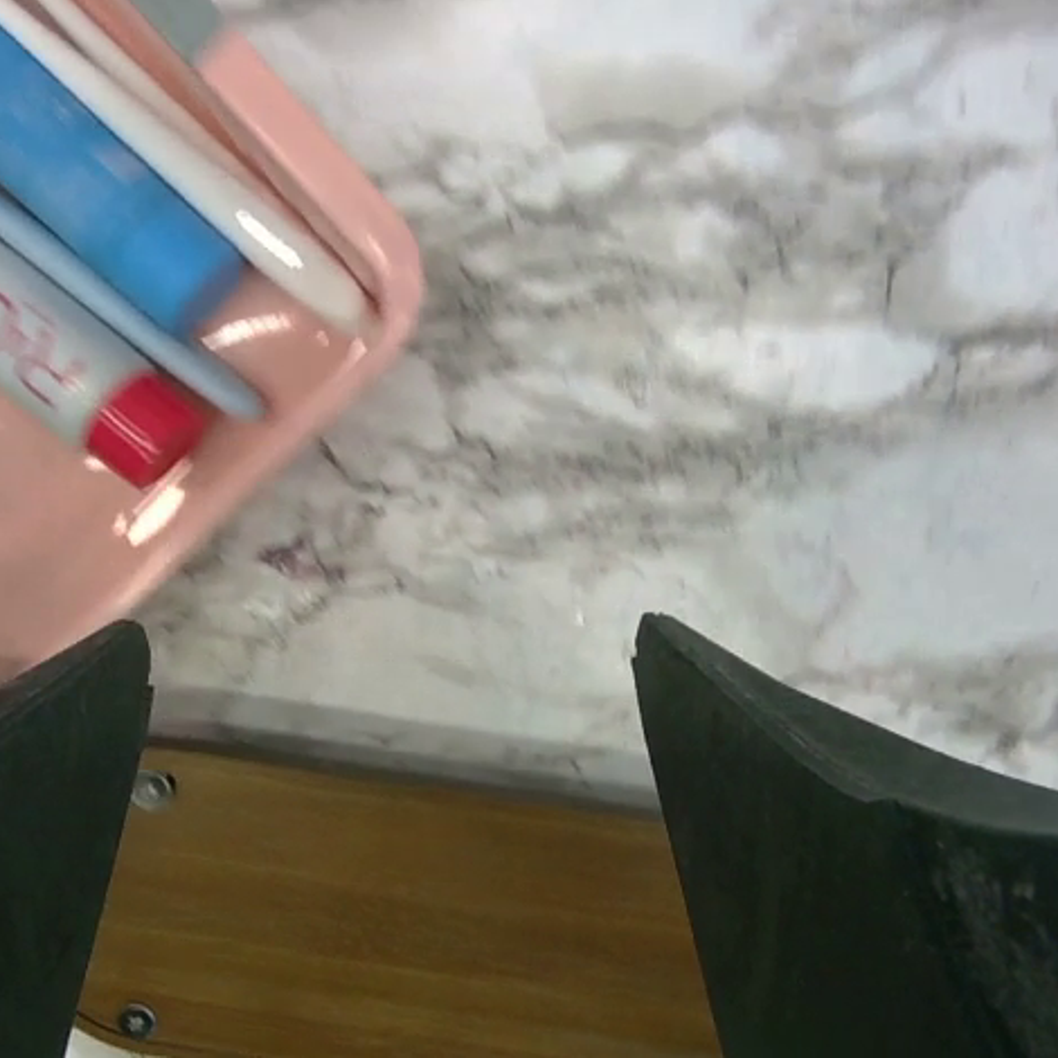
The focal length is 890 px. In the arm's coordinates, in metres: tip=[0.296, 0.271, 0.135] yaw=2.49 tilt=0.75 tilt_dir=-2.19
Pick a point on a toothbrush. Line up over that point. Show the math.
Toothbrush: at (280, 248)
Spot straight below the gripper: (421, 544)
Gap right in the picture: about -0.035 m
Gap up in the picture: about 0.083 m
Picture right, in the arm's axes = (cos(yaw), sin(yaw)) = (cos(2.49), sin(2.49)) = (-0.795, 0.606)
Picture up, in the arm's axes = (-sin(yaw), cos(yaw)) = (-0.606, -0.795)
Move = gap right * picture right + gap up * picture up = -0.035 * (-0.795, 0.606) + 0.083 * (-0.606, -0.795) = (-0.022, -0.087) m
New position = tip + move = (0.296, 0.271) + (-0.022, -0.087) = (0.274, 0.184) m
Distance to move = sqrt((-0.022)^2 + (-0.087)^2) = 0.090 m
Lined up already (within 0.02 m)? 0.090 >= 0.02, so no
